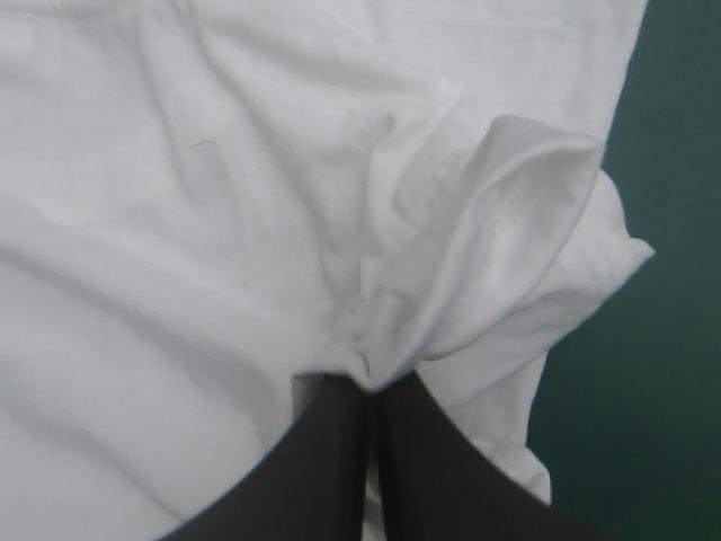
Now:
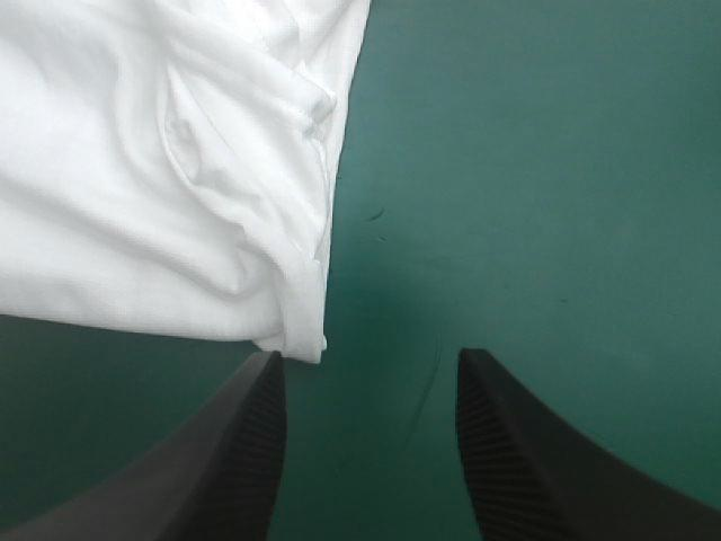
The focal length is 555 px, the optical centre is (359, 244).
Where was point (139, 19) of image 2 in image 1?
[286, 336]
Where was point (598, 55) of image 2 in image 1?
out of view
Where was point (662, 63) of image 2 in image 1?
out of view
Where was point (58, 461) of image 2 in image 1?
out of view
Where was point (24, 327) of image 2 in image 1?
out of view
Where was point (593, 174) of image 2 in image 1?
out of view
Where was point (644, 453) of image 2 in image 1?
out of view
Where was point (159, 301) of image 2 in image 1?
out of view
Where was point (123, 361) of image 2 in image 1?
out of view
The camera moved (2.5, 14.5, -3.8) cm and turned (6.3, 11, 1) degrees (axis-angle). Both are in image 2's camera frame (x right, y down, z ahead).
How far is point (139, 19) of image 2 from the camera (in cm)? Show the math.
Match in image 1: (286, 336)
Lens distortion: small
With the camera's turn undone = (286, 336) rotated by (-6.3, -11, -1) degrees = (172, 408)
Shift in y = 408 - 19 = 389 px
Pixels from centre = 408 - 244 = 164 px
Depth = (focal length · move down - pixels from centre · move ahead) / shift = (555 · 14.5 - 164 · (-3.8)) / 389 = (8047.5 - (-623.2)) / 389 = 8670.7 / 389 = 22.3 cm
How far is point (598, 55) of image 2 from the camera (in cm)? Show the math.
Match in image 1: out of view, so can't triangulate
Depth by eye ≈ 24.5 cm
